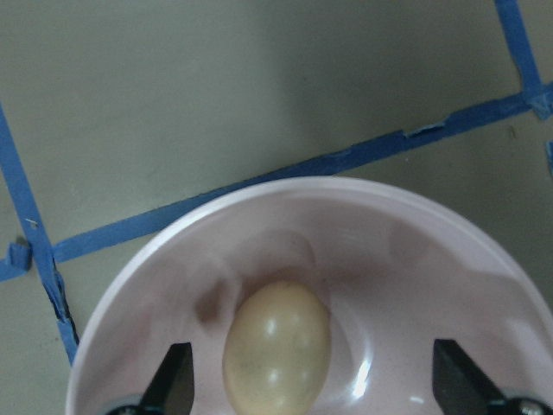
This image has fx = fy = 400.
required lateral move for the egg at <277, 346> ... left
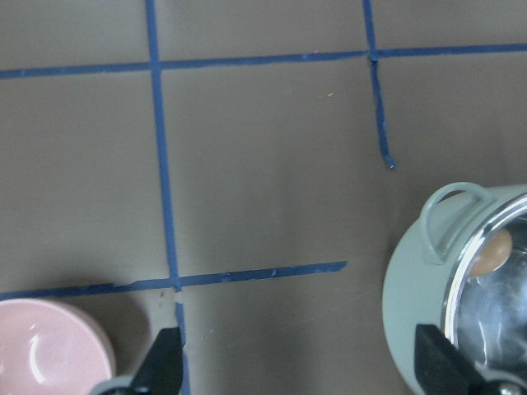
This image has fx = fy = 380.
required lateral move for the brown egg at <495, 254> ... right
